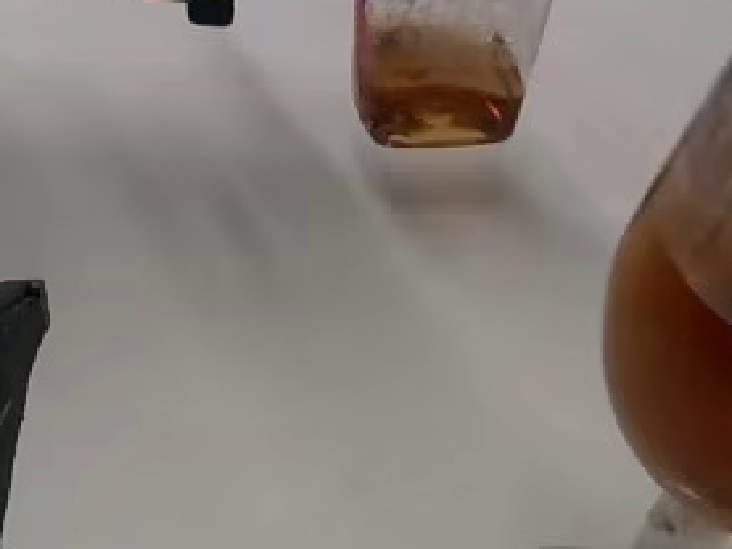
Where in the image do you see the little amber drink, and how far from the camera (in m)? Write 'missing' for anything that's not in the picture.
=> (437, 91), 0.38 m
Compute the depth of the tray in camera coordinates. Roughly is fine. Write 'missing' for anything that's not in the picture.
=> missing
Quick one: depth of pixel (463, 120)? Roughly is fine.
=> About 0.39 m
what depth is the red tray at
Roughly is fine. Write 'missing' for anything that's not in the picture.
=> missing
